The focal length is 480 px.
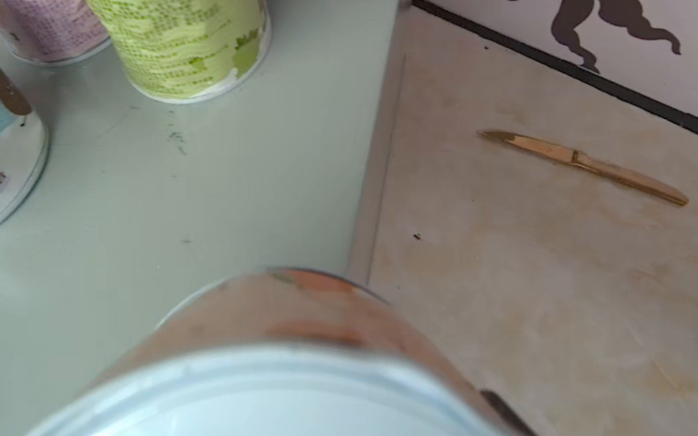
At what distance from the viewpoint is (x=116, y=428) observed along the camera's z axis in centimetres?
5.8

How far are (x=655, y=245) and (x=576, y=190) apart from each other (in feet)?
0.279

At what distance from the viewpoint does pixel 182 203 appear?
0.592 ft

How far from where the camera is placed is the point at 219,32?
17.6 cm

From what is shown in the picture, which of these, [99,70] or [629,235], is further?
[629,235]

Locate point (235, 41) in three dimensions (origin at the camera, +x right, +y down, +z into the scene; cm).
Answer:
(-4.8, -6.9, 18.6)

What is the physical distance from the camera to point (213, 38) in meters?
0.176

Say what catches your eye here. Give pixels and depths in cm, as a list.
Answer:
- green-labelled tin [177,10]: 15.8 cm
- gold-coloured knife [583,163]: 58.8 cm
- beige marbled floor [647,371]: 50.5 cm

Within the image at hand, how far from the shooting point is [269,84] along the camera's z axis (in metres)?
0.204

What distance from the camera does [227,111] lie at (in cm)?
19.9

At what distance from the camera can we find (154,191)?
0.600ft

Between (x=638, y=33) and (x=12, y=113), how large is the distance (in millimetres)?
668

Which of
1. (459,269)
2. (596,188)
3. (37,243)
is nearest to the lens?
(37,243)

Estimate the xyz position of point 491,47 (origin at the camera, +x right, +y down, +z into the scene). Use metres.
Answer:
(0.191, -0.222, 0.660)

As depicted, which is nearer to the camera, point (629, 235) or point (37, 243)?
point (37, 243)

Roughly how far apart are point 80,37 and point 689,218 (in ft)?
1.993

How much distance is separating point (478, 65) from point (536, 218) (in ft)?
0.693

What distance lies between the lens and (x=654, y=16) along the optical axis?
22.86 inches
